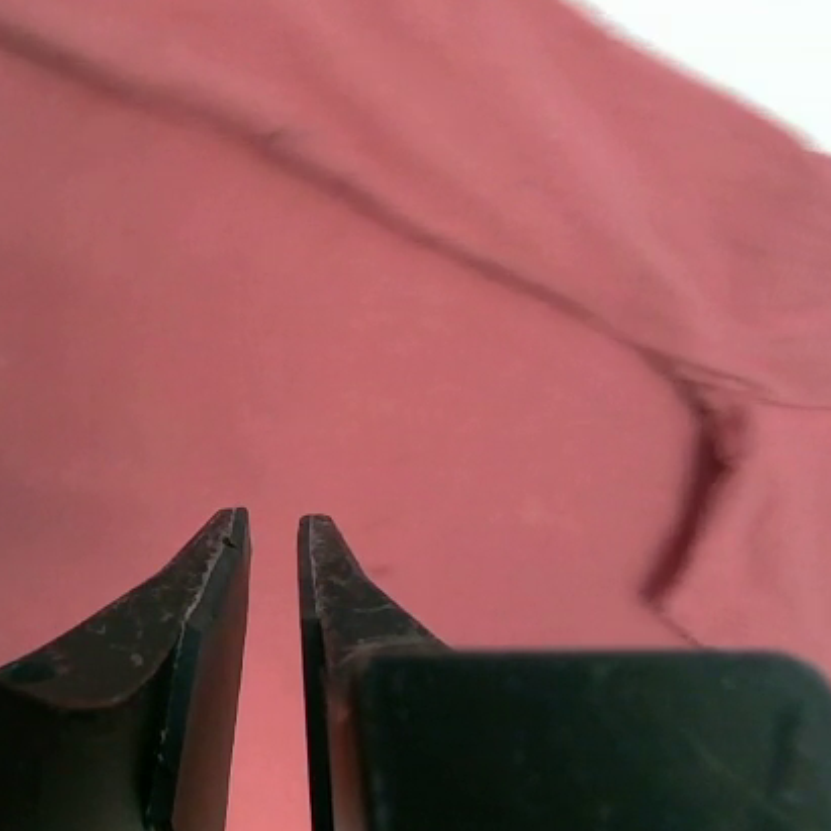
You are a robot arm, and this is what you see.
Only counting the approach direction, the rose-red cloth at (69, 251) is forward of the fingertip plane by 13.2 centimeters.
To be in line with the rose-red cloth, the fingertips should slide 7.2 centimeters left.
